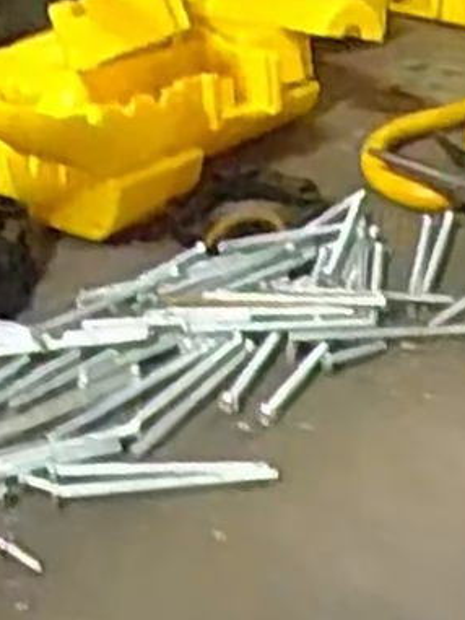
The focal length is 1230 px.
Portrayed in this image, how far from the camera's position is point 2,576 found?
319mm

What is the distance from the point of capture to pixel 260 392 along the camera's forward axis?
0.378m

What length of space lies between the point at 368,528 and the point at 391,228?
0.191 meters

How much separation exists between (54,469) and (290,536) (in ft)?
0.239

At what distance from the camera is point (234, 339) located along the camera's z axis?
0.401 m

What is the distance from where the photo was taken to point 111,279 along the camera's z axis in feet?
1.479

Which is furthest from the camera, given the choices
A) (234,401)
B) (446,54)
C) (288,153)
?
(446,54)

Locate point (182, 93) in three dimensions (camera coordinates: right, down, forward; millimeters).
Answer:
(-18, -81, 469)

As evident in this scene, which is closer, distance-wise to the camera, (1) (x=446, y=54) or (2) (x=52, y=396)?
(2) (x=52, y=396)

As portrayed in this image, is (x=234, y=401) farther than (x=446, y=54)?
No

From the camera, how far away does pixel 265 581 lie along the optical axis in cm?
31.0

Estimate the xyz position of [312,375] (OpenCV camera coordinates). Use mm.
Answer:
(25, 20, 384)

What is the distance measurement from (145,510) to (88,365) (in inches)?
2.84

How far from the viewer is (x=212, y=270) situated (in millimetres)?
436

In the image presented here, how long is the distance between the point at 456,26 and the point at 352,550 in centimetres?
40.9

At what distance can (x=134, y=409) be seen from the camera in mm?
374

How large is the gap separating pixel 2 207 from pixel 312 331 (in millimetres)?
138

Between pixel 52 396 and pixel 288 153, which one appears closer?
pixel 52 396

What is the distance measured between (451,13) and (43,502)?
1.359 ft

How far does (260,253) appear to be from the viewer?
443 mm

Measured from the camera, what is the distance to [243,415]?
37.0cm

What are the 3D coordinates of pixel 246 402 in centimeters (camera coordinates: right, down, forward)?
(0.4, 2.8, 37.4)

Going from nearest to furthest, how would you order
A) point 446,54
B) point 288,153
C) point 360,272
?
point 360,272 < point 288,153 < point 446,54
